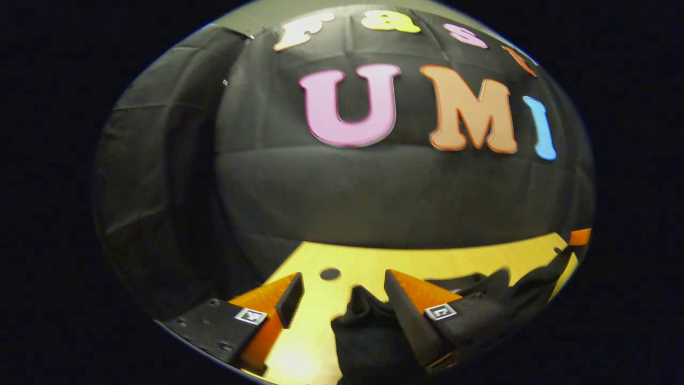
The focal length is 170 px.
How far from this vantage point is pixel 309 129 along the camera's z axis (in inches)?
18.71

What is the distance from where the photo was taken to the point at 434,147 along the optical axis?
397 millimetres

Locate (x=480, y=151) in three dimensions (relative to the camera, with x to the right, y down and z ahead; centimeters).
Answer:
(40.6, -14.2, 35.7)

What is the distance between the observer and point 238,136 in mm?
518

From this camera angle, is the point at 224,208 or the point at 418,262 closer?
the point at 418,262

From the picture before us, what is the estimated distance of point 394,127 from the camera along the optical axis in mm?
413

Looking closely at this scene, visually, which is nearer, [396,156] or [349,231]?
[396,156]

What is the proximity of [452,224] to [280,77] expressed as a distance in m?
0.828

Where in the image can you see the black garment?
[368, 334]

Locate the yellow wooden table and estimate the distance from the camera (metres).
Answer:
(374, 264), 0.422 metres

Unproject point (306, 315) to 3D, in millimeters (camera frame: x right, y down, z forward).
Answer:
(-70, 273, 250)

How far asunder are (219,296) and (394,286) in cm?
80.4

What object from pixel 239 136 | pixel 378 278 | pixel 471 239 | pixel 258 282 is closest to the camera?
pixel 378 278

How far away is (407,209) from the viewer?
458 mm

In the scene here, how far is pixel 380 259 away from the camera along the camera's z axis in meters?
0.446

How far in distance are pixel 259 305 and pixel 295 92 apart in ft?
2.020

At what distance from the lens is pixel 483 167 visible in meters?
0.367

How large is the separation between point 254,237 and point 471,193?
2.580ft

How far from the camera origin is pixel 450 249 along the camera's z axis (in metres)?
0.439
